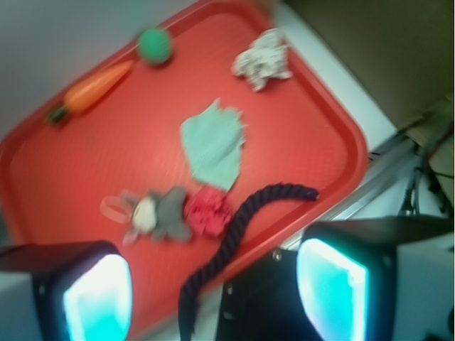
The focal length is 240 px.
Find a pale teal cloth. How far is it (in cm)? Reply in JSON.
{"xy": [212, 134], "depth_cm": 25.9}
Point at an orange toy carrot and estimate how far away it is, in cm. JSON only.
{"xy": [82, 95], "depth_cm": 29.1}
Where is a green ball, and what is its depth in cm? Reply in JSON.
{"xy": [155, 40], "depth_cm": 28.1}
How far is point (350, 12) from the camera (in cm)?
23.2
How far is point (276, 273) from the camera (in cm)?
23.1
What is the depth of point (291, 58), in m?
0.27
